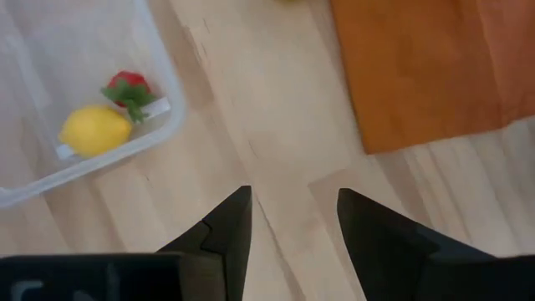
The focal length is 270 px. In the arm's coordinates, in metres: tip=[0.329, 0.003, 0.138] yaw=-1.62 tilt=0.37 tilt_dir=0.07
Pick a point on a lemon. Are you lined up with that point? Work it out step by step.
Lemon: at (95, 130)
Where the gripper would land: (284, 174)
Gap right in the picture: about -0.147 m
Gap up in the picture: about 0.037 m
Picture right, in the arm's axes = (cos(yaw), sin(yaw)) = (cos(-1.62), sin(-1.62)) = (-0.049, -0.999)
Picture up, in the arm's axes = (-sin(yaw), cos(yaw)) = (0.999, -0.049)
Move = gap right * picture right + gap up * picture up = -0.147 * (-0.049, -0.999) + 0.037 * (0.999, -0.049) = (0.044, 0.145) m
Target = tip + move = (0.329, 0.003) + (0.044, 0.145) = (0.373, 0.148) m
Distance to move = sqrt(0.044^2 + 0.145^2) = 0.152 m
Lined up (within 0.02 m)? 0.152 >= 0.02, so no
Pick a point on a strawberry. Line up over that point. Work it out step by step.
Strawberry: at (127, 90)
Where the gripper would land: (284, 174)
Gap right in the picture: about -0.127 m
Gap up in the picture: about 0.070 m
Picture right, in the arm's axes = (cos(yaw), sin(yaw)) = (cos(-1.62), sin(-1.62)) = (-0.049, -0.999)
Picture up, in the arm's axes = (-sin(yaw), cos(yaw)) = (0.999, -0.049)
Move = gap right * picture right + gap up * picture up = -0.127 * (-0.049, -0.999) + 0.070 * (0.999, -0.049) = (0.076, 0.123) m
Target = tip + move = (0.329, 0.003) + (0.076, 0.123) = (0.405, 0.126) m
Distance to move = sqrt(0.076^2 + 0.123^2) = 0.145 m
Lined up before moving (within 0.02 m)? 0.145 >= 0.02, so no
